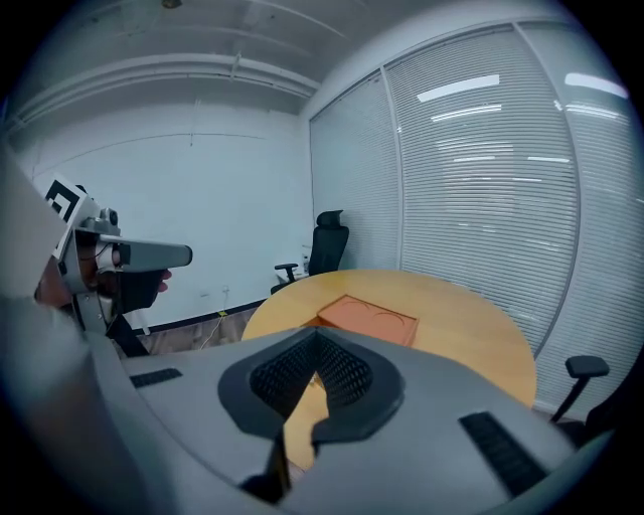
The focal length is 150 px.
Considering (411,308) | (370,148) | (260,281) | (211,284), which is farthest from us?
(260,281)

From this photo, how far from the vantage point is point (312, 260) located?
5.267 feet

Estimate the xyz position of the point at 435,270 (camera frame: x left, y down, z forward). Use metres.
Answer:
(-0.732, 0.103, 0.845)

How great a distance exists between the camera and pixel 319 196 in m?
1.72

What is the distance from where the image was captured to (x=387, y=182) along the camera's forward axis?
102.5 centimetres

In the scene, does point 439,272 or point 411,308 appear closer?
point 411,308

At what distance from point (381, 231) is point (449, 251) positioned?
515 mm

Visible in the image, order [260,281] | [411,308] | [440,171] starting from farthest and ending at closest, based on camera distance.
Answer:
[260,281] > [440,171] > [411,308]

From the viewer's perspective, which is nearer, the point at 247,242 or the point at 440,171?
the point at 440,171

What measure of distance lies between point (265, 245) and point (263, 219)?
12.70 inches

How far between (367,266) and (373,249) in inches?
6.53

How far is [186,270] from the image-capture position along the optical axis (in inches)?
53.70

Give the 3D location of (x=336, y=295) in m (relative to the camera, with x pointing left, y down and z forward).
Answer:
(-0.067, 0.184, 0.664)

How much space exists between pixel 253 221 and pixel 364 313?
1682mm

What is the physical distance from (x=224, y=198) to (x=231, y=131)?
0.84 metres

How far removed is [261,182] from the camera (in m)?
1.66

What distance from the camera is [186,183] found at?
1218 mm

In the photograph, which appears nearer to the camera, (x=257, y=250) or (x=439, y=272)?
(x=439, y=272)

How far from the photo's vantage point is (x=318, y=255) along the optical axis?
4.994ft

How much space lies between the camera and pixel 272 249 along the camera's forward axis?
188.1cm

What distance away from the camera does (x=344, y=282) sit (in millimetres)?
805

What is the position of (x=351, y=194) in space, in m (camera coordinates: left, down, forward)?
(-0.277, -0.548, 1.334)

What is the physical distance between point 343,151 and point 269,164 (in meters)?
0.94
